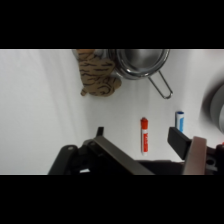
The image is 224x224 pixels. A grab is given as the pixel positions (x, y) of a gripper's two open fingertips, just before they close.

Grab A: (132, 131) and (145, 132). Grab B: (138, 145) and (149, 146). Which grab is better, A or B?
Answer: B

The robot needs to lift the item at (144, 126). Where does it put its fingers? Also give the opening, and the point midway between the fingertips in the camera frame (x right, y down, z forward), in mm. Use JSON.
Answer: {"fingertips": [[137, 138], [150, 137]], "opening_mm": 40, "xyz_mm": [96, 74, 364]}

